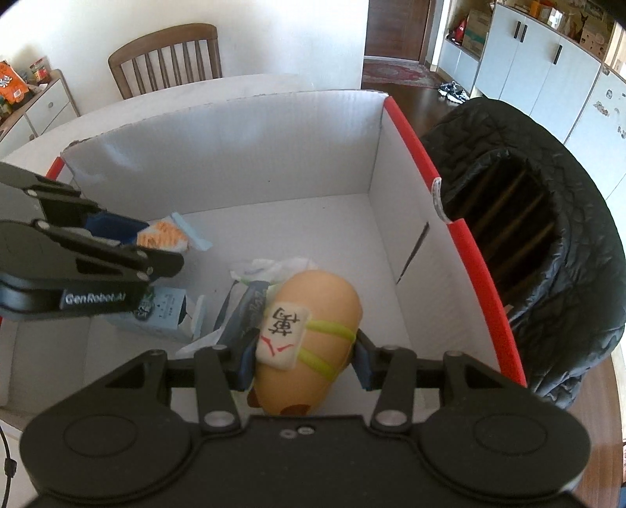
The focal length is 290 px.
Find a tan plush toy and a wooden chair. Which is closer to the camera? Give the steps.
Tan plush toy: at (317, 309), depth ~ 11.6 cm
Wooden chair: at (163, 39), depth ~ 71.8 cm
Compare the depths: 11.6 < 71.8
Closer: tan plush toy
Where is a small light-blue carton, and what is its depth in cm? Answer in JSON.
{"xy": [168, 313], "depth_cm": 17.9}
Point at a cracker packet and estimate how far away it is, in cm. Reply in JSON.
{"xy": [168, 235], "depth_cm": 18.9}
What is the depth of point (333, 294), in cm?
12.1
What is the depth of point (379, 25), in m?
1.930
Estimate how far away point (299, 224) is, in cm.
25.4
